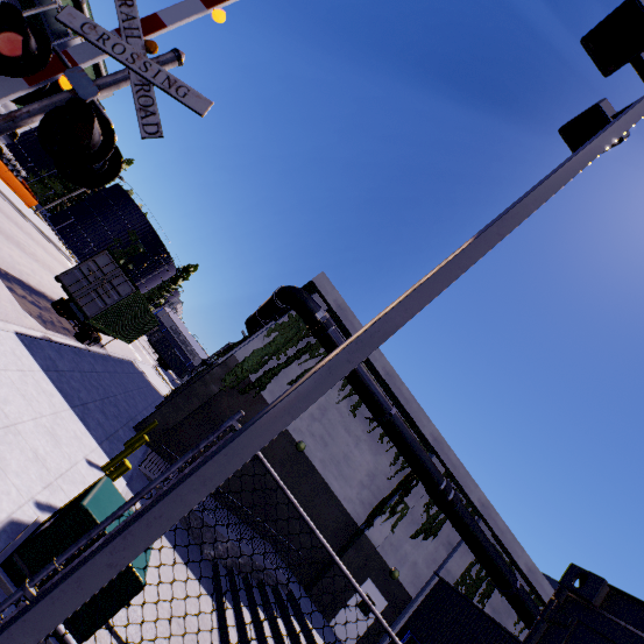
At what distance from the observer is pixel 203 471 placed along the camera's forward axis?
8.16ft

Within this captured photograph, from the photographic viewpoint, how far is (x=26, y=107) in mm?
3896

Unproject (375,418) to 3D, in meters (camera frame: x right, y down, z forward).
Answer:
(2.44, 4.47, 17.76)

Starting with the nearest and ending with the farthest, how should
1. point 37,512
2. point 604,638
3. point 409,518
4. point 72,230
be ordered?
point 604,638 → point 37,512 → point 409,518 → point 72,230

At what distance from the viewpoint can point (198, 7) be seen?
4813 mm

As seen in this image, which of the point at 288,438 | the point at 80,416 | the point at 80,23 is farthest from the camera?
the point at 288,438

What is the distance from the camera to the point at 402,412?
62.8 ft

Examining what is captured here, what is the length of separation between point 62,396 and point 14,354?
1.72 meters

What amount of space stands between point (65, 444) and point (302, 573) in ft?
42.5

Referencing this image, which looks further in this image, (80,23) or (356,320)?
(356,320)

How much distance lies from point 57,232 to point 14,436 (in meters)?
61.8

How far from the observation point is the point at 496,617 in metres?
19.4

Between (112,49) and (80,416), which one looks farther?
(80,416)

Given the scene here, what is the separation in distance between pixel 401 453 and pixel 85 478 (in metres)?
13.6

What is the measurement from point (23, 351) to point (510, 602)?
74.3ft

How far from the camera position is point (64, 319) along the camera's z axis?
710 inches

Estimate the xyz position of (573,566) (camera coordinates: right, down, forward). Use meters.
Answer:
(1.65, 1.60, 2.63)

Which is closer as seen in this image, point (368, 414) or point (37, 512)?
point (37, 512)

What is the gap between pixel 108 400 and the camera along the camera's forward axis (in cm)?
1424

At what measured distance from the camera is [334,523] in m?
17.6

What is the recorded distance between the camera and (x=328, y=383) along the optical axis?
2.86 metres

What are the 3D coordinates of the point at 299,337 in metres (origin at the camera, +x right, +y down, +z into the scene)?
(-1.09, 0.69, 17.62)

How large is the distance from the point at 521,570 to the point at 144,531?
23.1 metres
